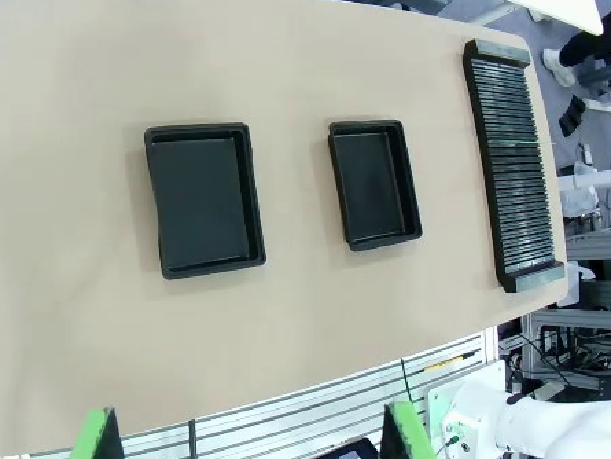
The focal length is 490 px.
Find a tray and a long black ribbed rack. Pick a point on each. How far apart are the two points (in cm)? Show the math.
Tray: at (201, 168), depth ~ 64.1 cm
Long black ribbed rack: at (527, 264), depth ~ 86.5 cm
Gap across the image ~ 62.0 cm
Depth gap = 86.5 - 64.1 = 22.4 cm
Distance = sqrt(gap across the image**2 + depth gap**2) = sqrt(62.0**2 + 22.4**2) = 65.9 cm
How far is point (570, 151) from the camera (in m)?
2.379
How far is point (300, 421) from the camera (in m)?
0.850
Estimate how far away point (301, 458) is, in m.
0.853
